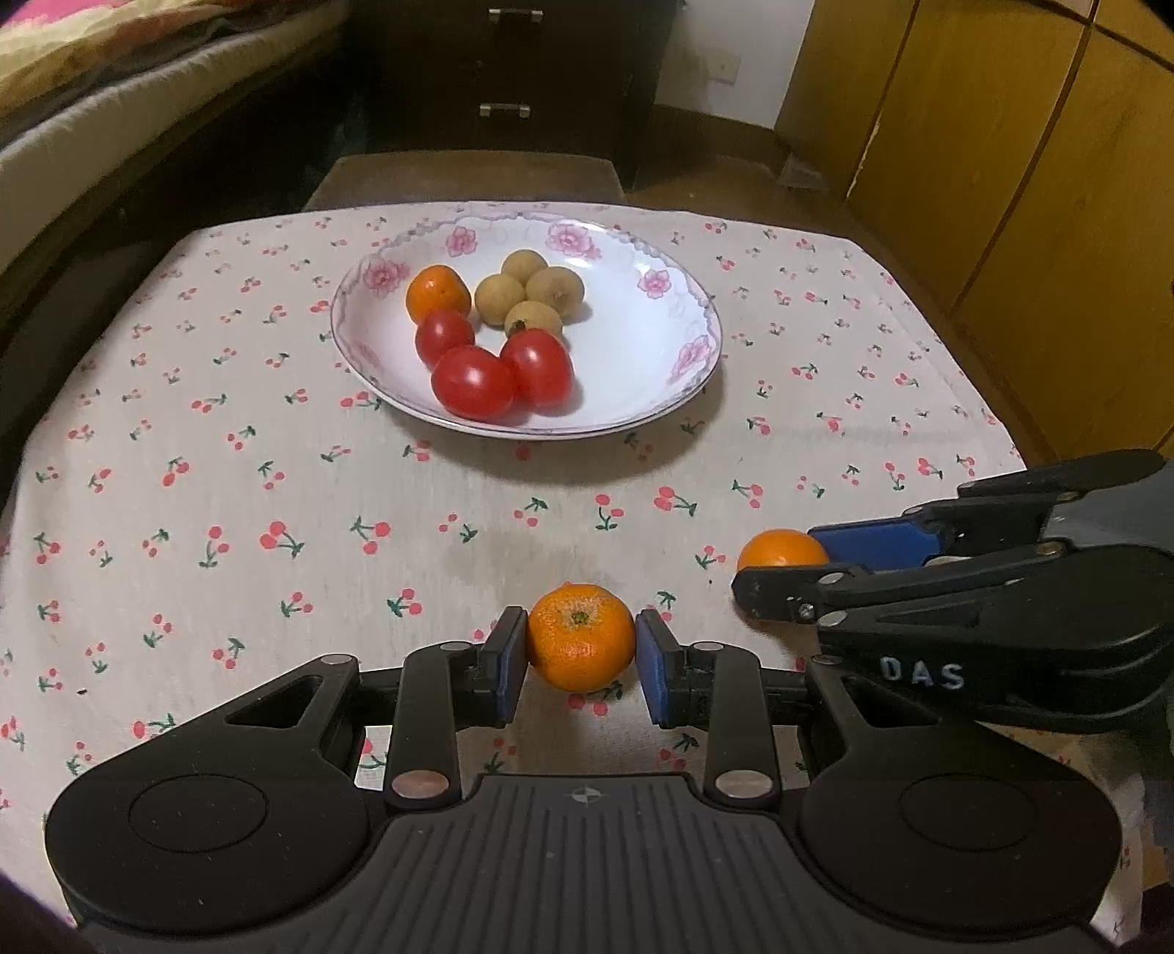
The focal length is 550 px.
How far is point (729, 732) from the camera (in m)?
0.073
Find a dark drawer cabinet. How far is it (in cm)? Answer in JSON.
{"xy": [507, 81], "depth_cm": 78.2}
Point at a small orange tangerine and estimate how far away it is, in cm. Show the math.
Pixel: (582, 637)
Opposite edges: (581, 584), (581, 694)
Apparent size = 694 - 584 = 110 px
Real size: about 3.1 cm
Distance from the camera = focal length * real size / apparent size = 550 * 3.1 / 110 = 15.5 cm
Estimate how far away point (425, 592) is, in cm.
18.9
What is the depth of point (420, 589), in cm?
19.0
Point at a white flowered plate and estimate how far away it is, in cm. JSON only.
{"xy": [661, 368], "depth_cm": 26.0}
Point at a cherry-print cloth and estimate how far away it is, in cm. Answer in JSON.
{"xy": [221, 514], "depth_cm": 18.9}
